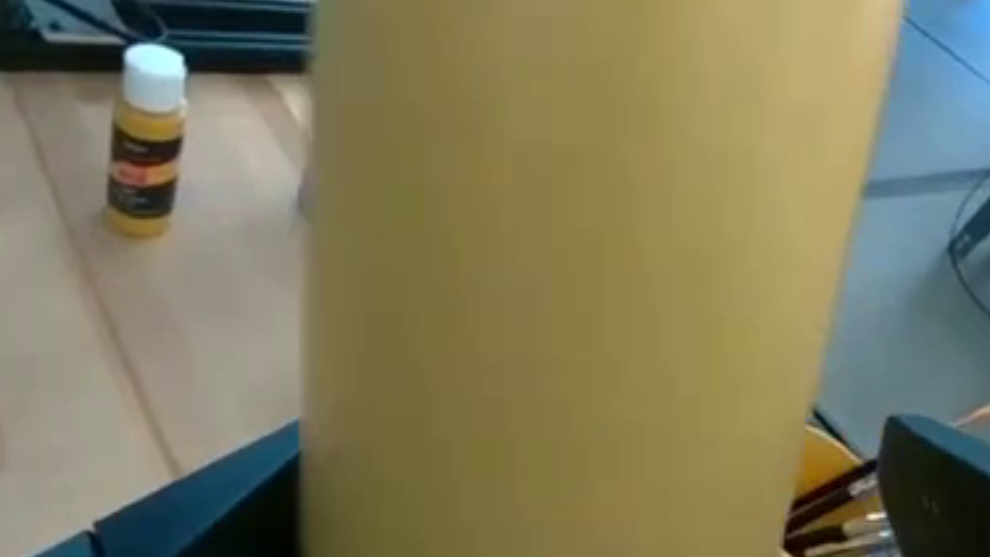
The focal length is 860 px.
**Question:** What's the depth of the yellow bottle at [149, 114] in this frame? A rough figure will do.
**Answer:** Roughly 41 cm

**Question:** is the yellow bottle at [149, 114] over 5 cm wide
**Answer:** Nope

